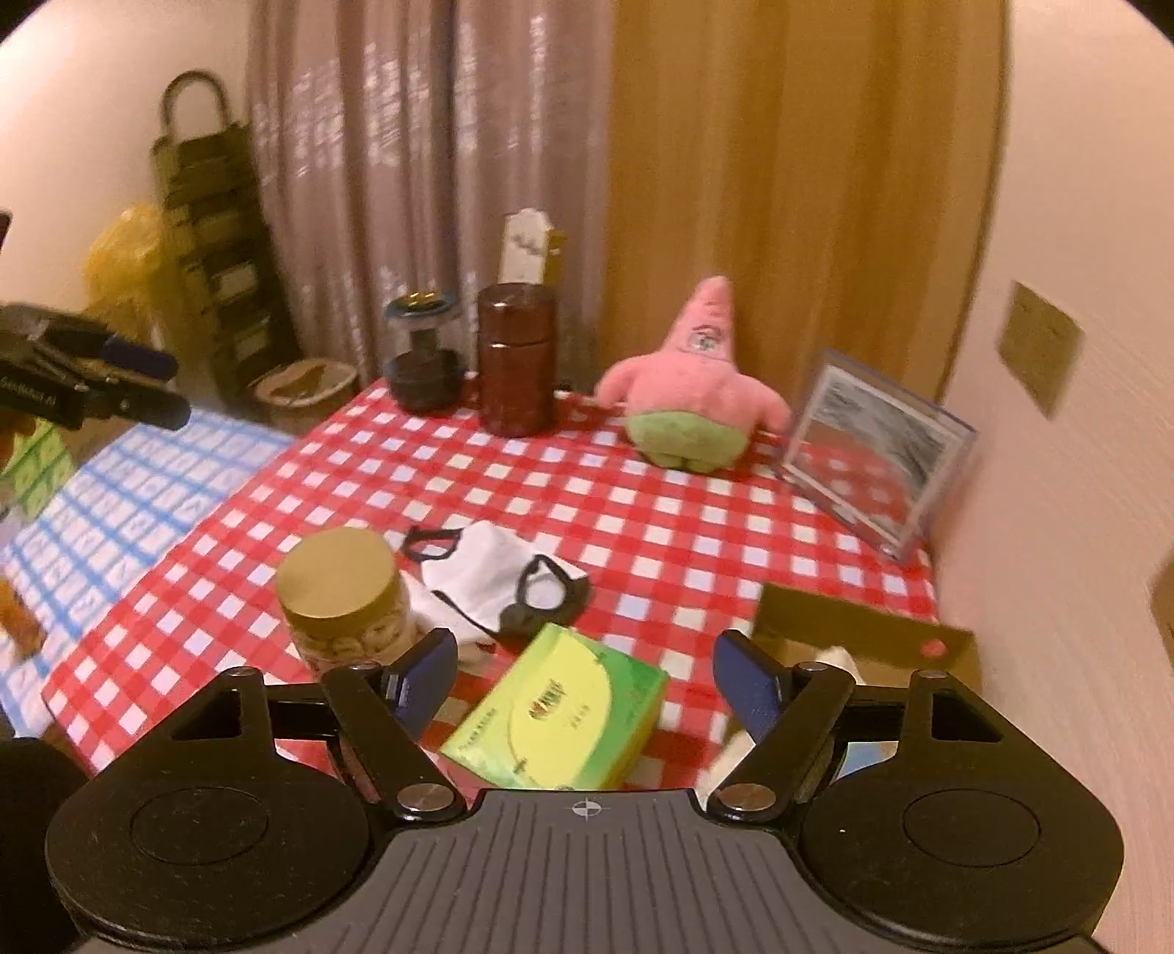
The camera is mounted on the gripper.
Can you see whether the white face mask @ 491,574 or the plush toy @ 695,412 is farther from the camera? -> The plush toy.
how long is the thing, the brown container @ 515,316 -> Roughly 0.208 m.
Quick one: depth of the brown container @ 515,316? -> Roughly 0.648 m.
